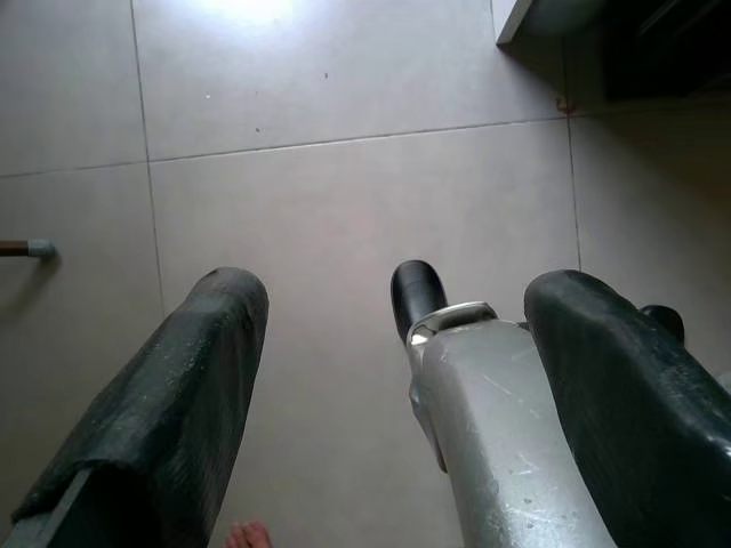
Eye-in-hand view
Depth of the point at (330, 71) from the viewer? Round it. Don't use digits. sixty-five centimetres
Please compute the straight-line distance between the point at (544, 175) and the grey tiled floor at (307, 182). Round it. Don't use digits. thirty-three centimetres
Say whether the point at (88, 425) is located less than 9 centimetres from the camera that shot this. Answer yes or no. yes
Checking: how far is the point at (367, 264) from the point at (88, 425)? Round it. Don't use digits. sixty centimetres
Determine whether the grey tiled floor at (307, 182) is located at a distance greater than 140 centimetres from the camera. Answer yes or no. no
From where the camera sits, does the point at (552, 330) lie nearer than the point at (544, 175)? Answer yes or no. yes
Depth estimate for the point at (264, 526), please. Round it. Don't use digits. sixty-eight centimetres
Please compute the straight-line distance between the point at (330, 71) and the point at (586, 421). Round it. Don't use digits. sixty-six centimetres
